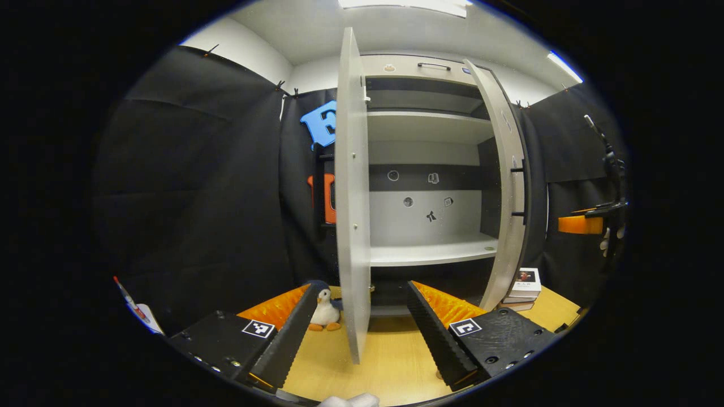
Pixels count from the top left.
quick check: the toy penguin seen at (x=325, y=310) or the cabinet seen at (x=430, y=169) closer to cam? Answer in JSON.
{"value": "toy penguin"}
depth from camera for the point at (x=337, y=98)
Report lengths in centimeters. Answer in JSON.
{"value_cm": 17.4}
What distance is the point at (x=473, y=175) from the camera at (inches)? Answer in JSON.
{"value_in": 24.7}
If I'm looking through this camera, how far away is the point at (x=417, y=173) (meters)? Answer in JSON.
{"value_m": 0.649}
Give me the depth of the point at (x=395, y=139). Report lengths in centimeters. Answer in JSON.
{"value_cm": 62.3}
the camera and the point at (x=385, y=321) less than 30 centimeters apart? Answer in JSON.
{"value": false}
